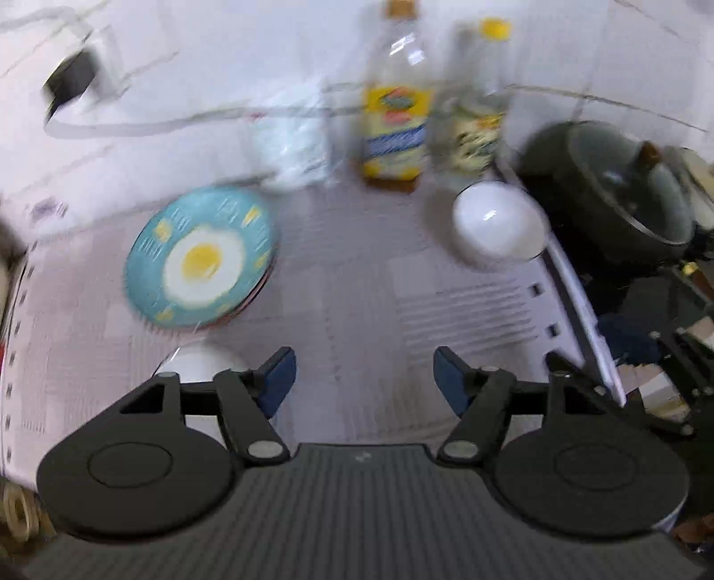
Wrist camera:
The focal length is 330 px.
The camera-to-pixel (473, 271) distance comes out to 0.387 m.
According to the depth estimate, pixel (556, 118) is 0.452 m from the camera.
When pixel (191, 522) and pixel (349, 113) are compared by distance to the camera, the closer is pixel (191, 522).
